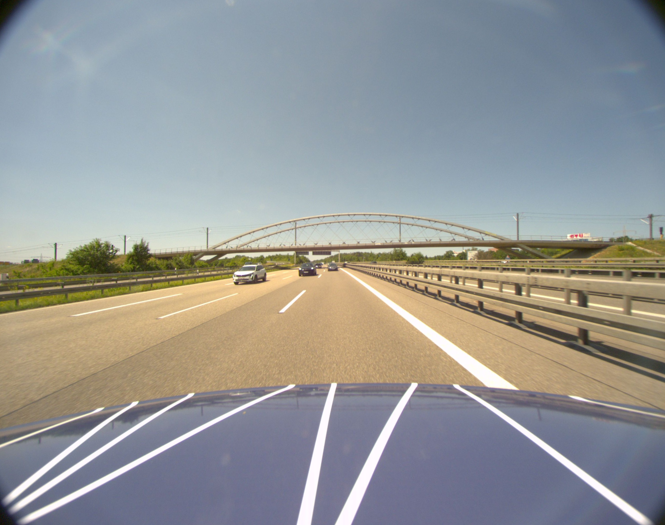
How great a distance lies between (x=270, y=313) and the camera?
26.1ft

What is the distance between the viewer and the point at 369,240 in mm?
61155

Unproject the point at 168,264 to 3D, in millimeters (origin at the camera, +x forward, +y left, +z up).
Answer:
(48834, 33427, -416)

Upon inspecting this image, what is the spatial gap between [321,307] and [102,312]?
352 inches

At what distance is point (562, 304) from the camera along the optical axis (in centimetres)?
800

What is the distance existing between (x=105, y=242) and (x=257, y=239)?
43.7m

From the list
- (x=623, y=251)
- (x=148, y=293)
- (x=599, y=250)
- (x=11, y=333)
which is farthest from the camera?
(x=599, y=250)

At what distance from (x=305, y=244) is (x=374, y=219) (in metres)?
22.2

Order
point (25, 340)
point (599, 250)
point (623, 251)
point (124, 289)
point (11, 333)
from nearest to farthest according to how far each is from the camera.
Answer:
point (25, 340), point (11, 333), point (124, 289), point (623, 251), point (599, 250)

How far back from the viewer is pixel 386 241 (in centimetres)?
6128

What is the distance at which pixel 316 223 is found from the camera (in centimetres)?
7397

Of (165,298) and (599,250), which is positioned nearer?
(165,298)

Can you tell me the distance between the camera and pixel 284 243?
2565 inches

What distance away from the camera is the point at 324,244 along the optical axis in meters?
63.1

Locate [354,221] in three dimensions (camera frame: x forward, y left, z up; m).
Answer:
(72.55, -6.66, 12.64)

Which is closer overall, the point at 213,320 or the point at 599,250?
the point at 213,320

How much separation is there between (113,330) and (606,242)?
86.1 metres

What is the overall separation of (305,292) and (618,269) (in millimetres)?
25414

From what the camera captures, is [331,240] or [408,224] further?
[408,224]

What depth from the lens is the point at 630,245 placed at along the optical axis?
50536 millimetres

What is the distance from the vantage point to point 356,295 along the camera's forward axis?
1136cm

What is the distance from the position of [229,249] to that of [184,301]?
60140 millimetres

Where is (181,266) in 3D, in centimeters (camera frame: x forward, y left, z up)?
(5307, 3342, -77)
